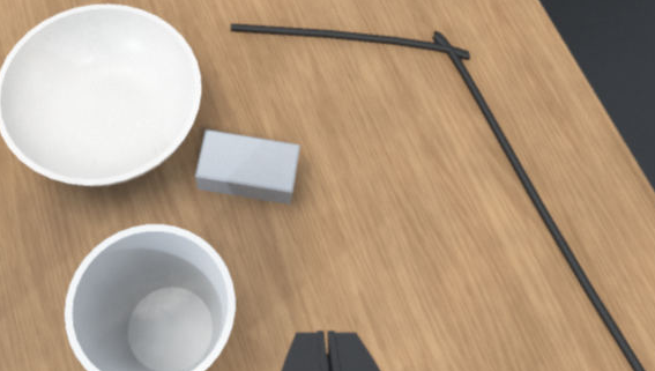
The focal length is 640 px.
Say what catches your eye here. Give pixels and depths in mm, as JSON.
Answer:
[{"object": "cup", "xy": [149, 309], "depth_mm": 348}, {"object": "block", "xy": [247, 167], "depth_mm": 364}, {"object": "bowl", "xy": [97, 95], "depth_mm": 390}]

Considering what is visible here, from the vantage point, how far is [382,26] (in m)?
0.43

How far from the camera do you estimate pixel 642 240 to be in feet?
1.31

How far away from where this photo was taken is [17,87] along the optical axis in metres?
0.37

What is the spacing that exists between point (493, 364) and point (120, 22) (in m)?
0.29

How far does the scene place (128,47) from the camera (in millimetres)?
395

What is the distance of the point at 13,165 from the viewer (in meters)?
0.37

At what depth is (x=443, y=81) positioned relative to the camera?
1.391ft

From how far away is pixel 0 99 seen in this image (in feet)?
1.15

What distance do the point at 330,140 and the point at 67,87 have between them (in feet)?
0.55

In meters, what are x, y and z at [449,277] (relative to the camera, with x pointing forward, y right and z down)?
(0.378, 0.070, 0.053)

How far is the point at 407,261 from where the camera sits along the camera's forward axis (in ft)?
1.24

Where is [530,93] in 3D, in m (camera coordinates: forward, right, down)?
(0.428, 0.131, -0.060)

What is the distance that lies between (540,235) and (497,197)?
0.03 meters

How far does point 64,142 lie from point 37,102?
30 millimetres
